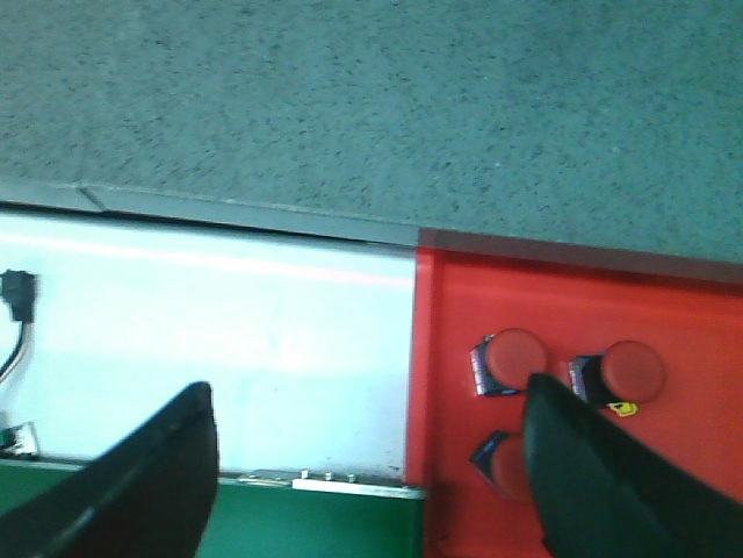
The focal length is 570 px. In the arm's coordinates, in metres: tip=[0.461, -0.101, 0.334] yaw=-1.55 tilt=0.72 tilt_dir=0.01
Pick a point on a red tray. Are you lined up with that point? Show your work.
Red tray: at (470, 297)
Spot straight below the gripper: (380, 463)
Error right in the image ~ 0.072 m
Error up in the image ~ 0.118 m
Image right, in the arm's axes = (cos(yaw), sin(yaw)) = (cos(-1.55), sin(-1.55)) = (0.021, -1.000)
Image up, in the arm's axes = (-sin(yaw), cos(yaw)) = (1.000, 0.021)
Move = error right * image right + error up * image up = 0.072 * (0.021, -1.000) + 0.118 * (1.000, 0.021) = (0.120, -0.070) m
Goal = tip + move = (0.461, -0.101) + (0.120, -0.070) = (0.581, -0.171) m
Distance to move = sqrt(0.120**2 + (-0.070)**2) = 0.139 m
Lined up (within 0.02 m)? 0.139 >= 0.02, so no
